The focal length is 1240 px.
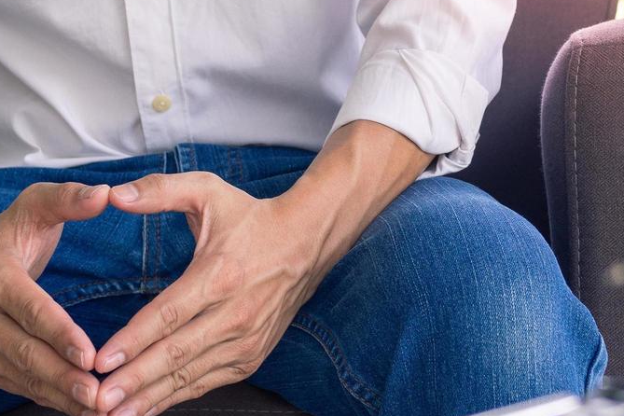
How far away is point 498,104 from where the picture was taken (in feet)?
4.64

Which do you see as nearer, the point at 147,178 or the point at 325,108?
the point at 147,178

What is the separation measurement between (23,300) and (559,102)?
50 centimetres

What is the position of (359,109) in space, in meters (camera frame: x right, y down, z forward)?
(0.04, -0.07, 0.93)

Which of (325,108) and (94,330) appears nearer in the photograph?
(94,330)

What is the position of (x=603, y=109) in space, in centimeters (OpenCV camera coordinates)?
(24, -8, 102)

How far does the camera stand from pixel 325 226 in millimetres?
868

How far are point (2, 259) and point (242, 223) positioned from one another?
0.16 metres

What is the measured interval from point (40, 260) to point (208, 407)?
165 millimetres

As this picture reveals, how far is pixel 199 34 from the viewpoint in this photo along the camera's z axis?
3.56ft

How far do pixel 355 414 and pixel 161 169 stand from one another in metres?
0.29

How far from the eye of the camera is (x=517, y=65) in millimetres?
1415

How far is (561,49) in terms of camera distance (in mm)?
1076

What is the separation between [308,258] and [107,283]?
0.18 m

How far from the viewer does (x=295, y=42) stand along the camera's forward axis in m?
1.10

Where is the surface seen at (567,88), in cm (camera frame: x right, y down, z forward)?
(22, -10, 104)

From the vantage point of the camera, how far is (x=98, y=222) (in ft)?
3.14

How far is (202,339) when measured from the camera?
81 centimetres

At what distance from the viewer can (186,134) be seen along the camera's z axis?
108 centimetres

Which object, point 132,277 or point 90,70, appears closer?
point 132,277

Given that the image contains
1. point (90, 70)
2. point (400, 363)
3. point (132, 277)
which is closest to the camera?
point (400, 363)

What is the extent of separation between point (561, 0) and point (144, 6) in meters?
0.57

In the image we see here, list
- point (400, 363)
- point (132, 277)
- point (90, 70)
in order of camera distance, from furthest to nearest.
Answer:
point (90, 70), point (132, 277), point (400, 363)
